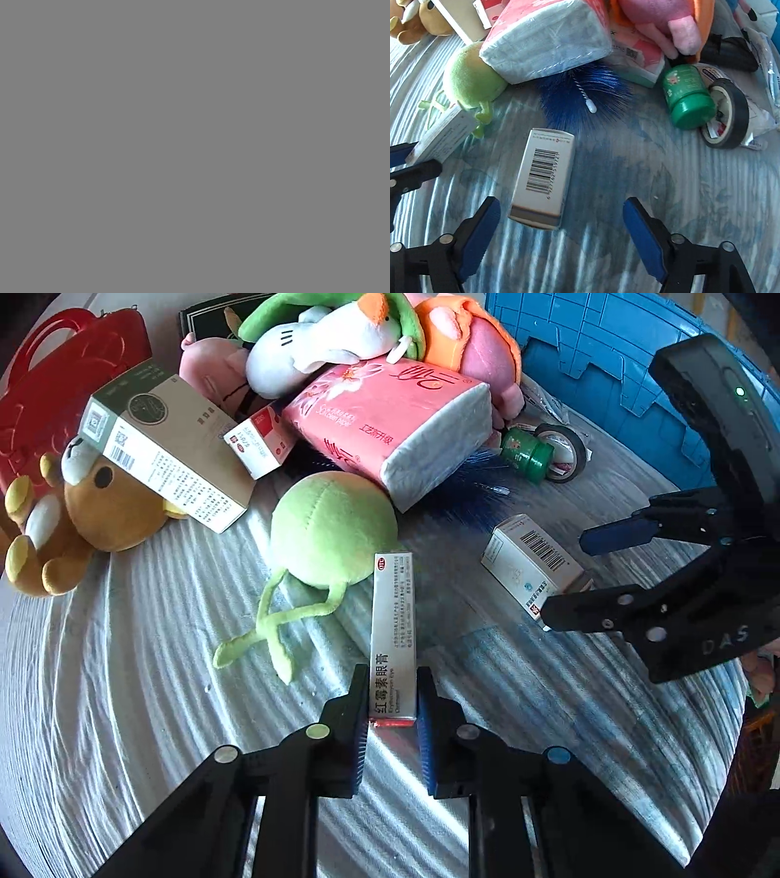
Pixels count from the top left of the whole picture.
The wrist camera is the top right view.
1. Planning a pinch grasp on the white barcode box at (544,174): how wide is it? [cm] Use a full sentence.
To fit around the white barcode box at (544,174), the fingers should spread 3.0 cm.
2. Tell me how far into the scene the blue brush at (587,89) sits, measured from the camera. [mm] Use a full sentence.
The blue brush at (587,89) lies at roughly 129 mm from the camera.
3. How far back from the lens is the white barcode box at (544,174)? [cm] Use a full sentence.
The white barcode box at (544,174) is at a depth of 11.2 cm.
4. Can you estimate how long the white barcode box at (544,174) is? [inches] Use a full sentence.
The estimated length of the white barcode box at (544,174) is 2.4 in.
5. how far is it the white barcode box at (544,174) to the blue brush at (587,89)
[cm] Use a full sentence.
The Euclidean distance from the white barcode box at (544,174) to the blue brush at (587,89) measures 6.4 cm.
